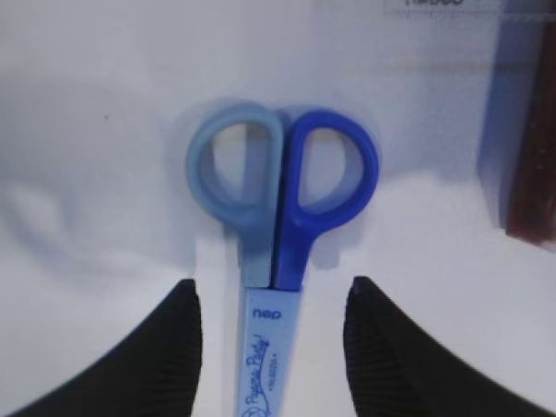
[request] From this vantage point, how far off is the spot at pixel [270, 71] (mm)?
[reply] 119 millimeters
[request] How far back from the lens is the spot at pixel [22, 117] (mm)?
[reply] 125 millimeters
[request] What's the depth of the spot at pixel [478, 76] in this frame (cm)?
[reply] 11.9 centimeters
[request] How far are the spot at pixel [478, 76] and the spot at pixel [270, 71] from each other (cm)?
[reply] 5.4 centimeters
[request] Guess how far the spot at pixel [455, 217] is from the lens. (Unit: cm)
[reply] 13.6 centimeters
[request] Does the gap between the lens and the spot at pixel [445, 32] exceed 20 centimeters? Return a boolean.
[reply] false
